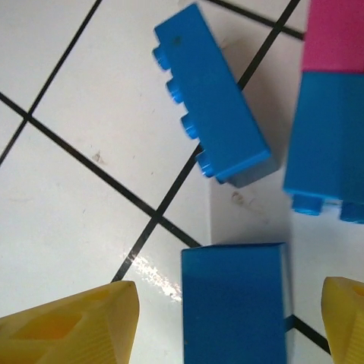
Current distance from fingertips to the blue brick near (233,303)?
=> 0.2 inches.
